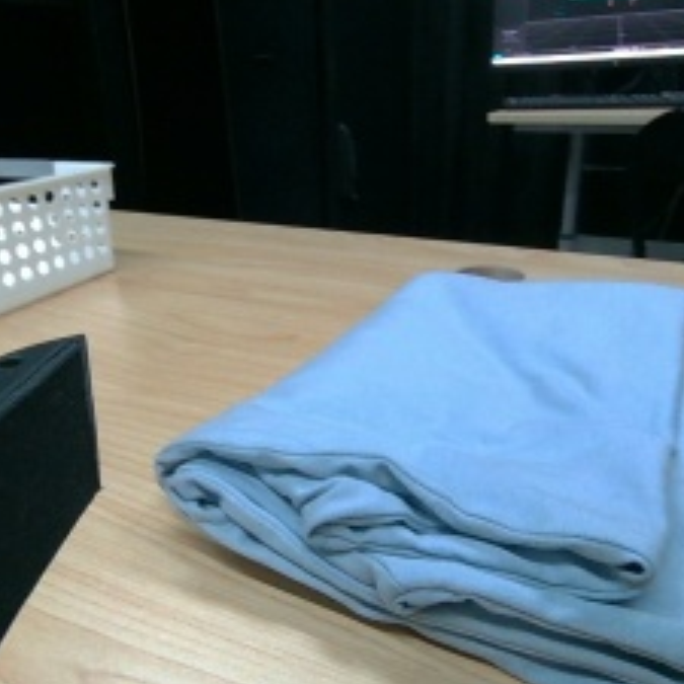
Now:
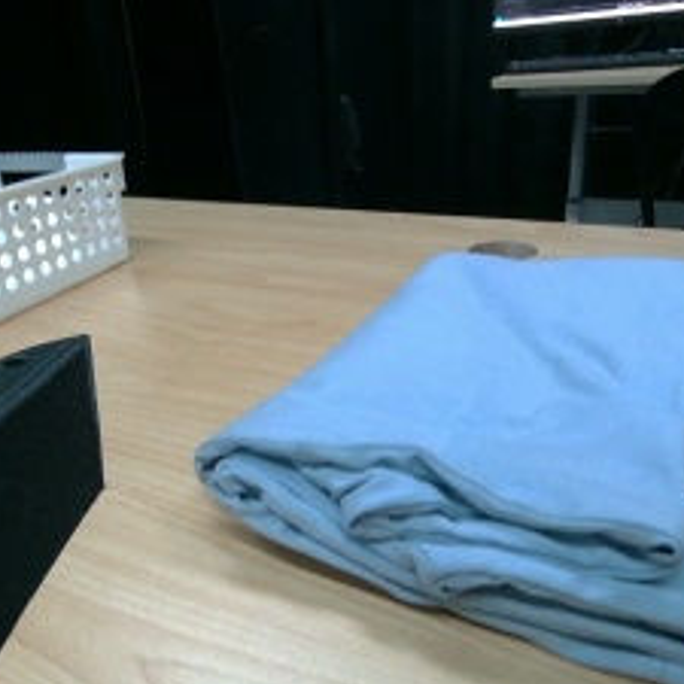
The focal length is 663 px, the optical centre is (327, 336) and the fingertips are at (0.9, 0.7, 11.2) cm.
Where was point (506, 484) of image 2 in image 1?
[473, 497]
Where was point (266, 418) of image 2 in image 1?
[231, 423]
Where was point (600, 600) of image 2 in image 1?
[566, 620]
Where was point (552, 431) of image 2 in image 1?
[526, 447]
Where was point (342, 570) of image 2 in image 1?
[299, 582]
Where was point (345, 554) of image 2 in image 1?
[303, 566]
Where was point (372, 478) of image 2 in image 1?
[334, 486]
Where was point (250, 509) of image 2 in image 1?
[208, 516]
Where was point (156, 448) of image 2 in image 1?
[121, 454]
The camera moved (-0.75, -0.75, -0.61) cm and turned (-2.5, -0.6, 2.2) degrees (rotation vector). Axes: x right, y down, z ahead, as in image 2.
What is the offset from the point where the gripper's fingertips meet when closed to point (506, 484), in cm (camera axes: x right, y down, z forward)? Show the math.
Match in image 1: (473, 497)
Lens distortion: small
With the camera's turn undone = (473, 497) rotated by (2.5, 0.6, -2.2) degrees = (484, 461)
Parallax in y = 461 − 484 = -23 px
Pixels from centre = 461 − 336 = 125 px
Depth = (focal length × move down − pixels from centre × move ahead) ÷ parallax = (663 × (-0.75) − 125 × (-0.61)) ÷ (-23) = (-497.25 − (-76.25)) ÷ (-23) = -421 ÷ (-23) = 18.3 cm
Right of the camera = (x − centre x) × depth ÷ focal length = (506 − 327) × 18.3 ÷ 663 = 4.9 cm
Down from the camera = (y − centre y) × depth ÷ focal length = (484 − 336) × 18.3 ÷ 663 = 4.1 cm
From the fingertips = (right, down, depth) − fingertips = (4.9, 4.1, 18.3) − (0.9, 0.7, 11.2) = (4.0, 3.4, 7.1) cm
Is that point where the fingertips would close? no
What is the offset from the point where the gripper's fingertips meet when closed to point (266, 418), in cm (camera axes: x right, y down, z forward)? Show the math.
Match in image 1: (231, 423)
Lens distortion: small
With the camera's turn undone = (231, 423) rotated by (2.5, 0.6, -2.2) degrees = (241, 397)
Parallax in x = 241 − 266 = -25 px
Pixels from centre = 241 − 327 = -86 px
Depth = (focal length × move right − pixels from centre × move ahead) ÷ parallax = (663 × (-0.75) − (-86) × (-0.61)) ÷ (-25) = (-497.25 − 52.46) ÷ (-25) = -549.71 ÷ (-25) = 22.0 cm
Right of the camera = (x − centre x) × depth ÷ focal length = (266 − 327) × 22.0 ÷ 663 = -2.0 cm
Down from the camera = (y − centre y) × depth ÷ focal length = (418 − 336) × 22.0 ÷ 663 = 2.7 cm
From the fingertips = (right, down, depth) − fingertips = (-2.0, 2.7, 22.0) − (0.9, 0.7, 11.2) = (-2.9, 2.0, 10.8) cm
Is that point where the fingertips would close? no
